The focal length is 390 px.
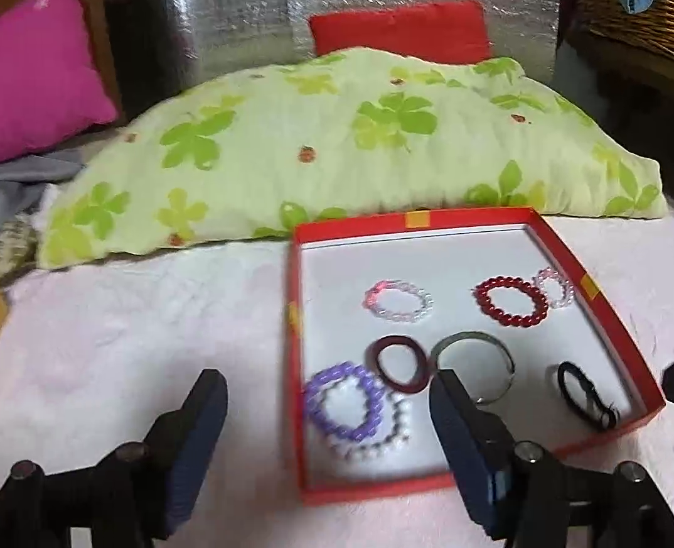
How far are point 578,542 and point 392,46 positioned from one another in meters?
0.901

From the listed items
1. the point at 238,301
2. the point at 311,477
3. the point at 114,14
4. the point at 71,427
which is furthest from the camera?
the point at 114,14

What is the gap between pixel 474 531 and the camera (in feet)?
0.599

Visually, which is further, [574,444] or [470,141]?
[470,141]

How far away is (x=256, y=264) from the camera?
395mm

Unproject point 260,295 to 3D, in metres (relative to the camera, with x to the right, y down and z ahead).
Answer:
(-0.072, 0.020, 0.357)

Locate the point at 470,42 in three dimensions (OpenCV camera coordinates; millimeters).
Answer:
(317, -543, 749)

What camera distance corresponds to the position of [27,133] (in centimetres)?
48.4

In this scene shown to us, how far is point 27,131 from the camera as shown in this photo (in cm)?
48.2

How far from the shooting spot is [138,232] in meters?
0.397

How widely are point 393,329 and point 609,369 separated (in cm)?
19.2

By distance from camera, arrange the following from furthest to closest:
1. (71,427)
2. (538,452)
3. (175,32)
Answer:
(175,32) → (71,427) → (538,452)

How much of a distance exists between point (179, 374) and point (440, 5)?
918 millimetres

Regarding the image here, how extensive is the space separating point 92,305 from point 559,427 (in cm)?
44.9

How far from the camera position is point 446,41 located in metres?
0.747

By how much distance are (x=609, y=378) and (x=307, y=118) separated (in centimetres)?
40.0

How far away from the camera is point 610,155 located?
40.9 cm

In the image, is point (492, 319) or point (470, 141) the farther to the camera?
point (470, 141)

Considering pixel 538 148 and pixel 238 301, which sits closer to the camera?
pixel 238 301

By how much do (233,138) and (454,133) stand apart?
0.812ft

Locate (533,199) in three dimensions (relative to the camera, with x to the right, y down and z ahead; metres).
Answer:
(0.233, -0.088, 0.409)

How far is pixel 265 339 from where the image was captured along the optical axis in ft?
1.031

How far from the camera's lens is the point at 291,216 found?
1.301 feet
